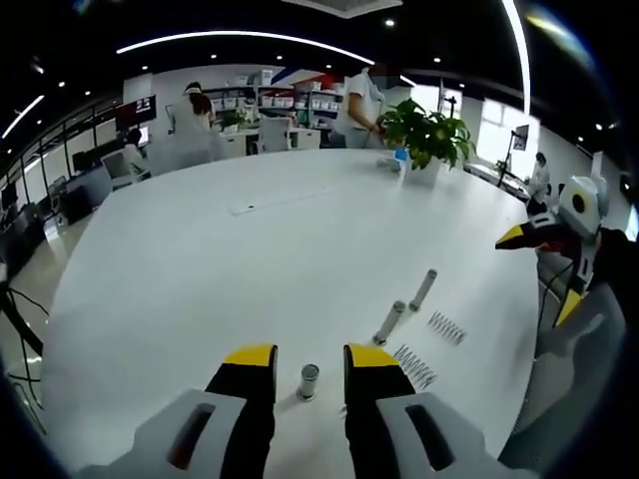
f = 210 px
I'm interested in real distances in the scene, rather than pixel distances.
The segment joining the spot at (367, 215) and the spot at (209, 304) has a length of 35.7 centimetres.
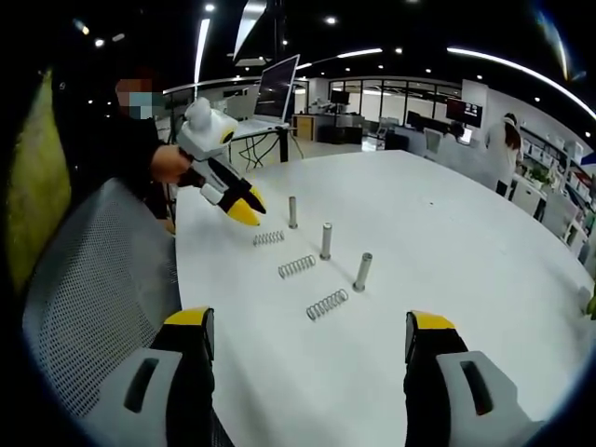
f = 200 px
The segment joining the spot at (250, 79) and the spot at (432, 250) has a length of 629.4 centimetres.
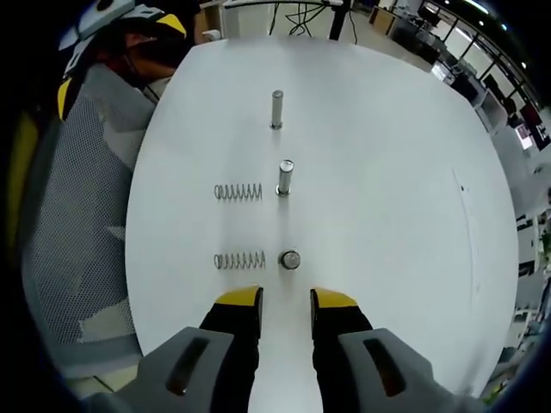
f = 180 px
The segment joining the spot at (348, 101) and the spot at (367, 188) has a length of 16.4 centimetres.
